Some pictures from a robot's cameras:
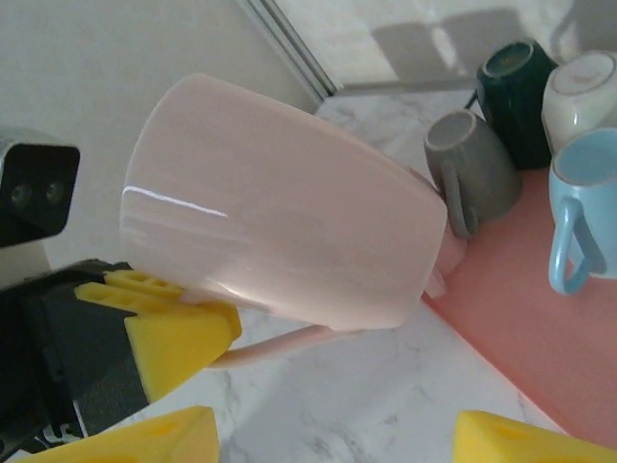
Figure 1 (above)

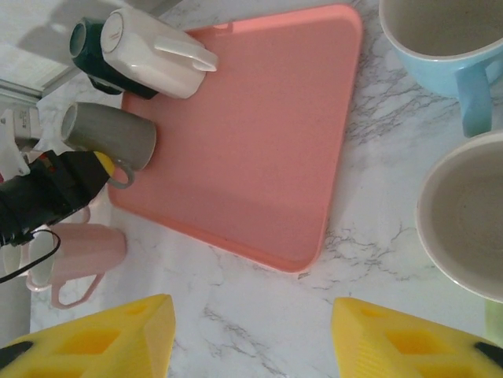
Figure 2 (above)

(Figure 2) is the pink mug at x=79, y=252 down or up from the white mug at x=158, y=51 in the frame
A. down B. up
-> A
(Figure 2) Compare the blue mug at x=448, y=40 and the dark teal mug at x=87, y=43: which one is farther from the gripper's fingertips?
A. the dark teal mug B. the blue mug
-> A
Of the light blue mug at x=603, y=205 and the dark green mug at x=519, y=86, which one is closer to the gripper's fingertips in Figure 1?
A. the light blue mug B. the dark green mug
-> A
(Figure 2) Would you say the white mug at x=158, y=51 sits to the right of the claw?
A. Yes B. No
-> B
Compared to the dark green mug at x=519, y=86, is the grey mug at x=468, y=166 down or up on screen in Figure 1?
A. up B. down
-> B
